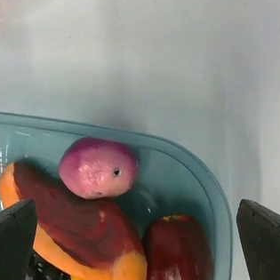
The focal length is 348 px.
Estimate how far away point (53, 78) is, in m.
0.395
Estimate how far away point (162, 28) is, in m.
0.326
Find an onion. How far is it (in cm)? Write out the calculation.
Position in the image: (98, 169)
Edge pixels: (60, 161), (136, 177)
Size in pixels = √((136 − 60)² + (177 − 161)²) = 78 px
True size ≈ 7.4 cm
Depth = focal length × true size / size in pixels = 348 × 7.4 / 78 = 33.0 cm
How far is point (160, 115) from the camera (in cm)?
34.9
